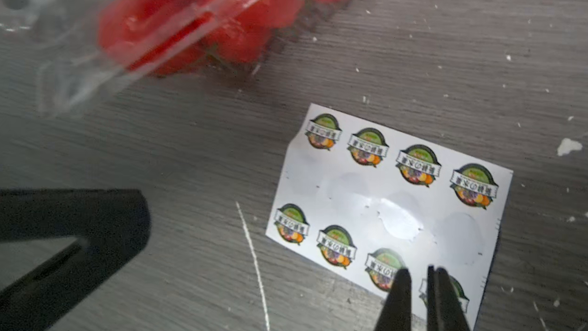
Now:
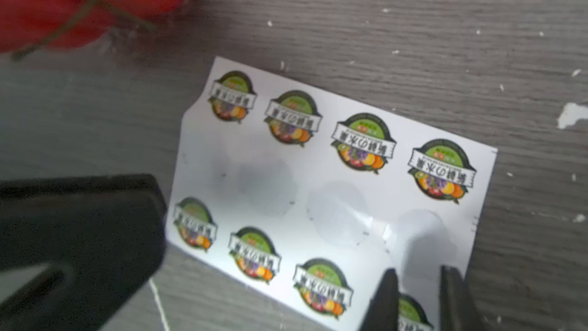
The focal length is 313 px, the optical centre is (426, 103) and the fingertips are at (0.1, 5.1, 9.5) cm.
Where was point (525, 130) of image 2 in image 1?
[534, 155]
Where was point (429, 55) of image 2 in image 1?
[469, 99]
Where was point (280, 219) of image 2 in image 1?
[357, 219]
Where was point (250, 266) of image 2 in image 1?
[333, 255]
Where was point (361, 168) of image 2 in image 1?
[417, 182]
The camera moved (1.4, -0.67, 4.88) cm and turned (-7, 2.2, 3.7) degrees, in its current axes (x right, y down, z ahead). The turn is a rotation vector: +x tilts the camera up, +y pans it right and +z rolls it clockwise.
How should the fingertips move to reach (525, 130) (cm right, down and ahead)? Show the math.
Match in image 1: (534, 155)
Lens distortion: small, but non-square pixels can throw off triangulation
Estimated depth ≈ 10.2 cm
Right of the camera = (x − centre x) × depth / focal length = (525 − 426) × 10.2 / 313 = 3.2 cm
Down from the camera = (y − centre y) × depth / focal length = (130 − 103) × 10.2 / 313 = 0.9 cm
From the fingertips = (right, down, depth) − fingertips = (3.2, 0.9, 10.2) − (0.1, 5.1, 9.5) = (3.1, -4.2, 0.7) cm
Between the fingers? no
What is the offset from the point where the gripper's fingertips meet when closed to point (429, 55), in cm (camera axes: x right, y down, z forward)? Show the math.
Match in image 1: (469, 99)
Lens distortion: small
Without the rotation = (469, 99) rotated by (7, -2.2, -3.7) degrees = (456, 58)
Disparity in x = 456 − 429 = 27 px
Pixels from centre = 456 − 426 = 30 px
Depth = (focal length × move right − pixels from centre × move ahead) / disparity = (313 × 1.4 − 30 × 4.88) / 27 = (438.2 − 146.4) / 27 = 291.8 / 27 = 10.8 cm
Right of the camera ≈ 0.1 cm
Down from the camera ≈ -1.5 cm
From the fingertips = (right, down, depth) − fingertips = (0.1, -1.5, 10.8) − (0.1, 5.1, 9.5) = (0.0, -6.6, 1.3) cm
Between the fingers? no
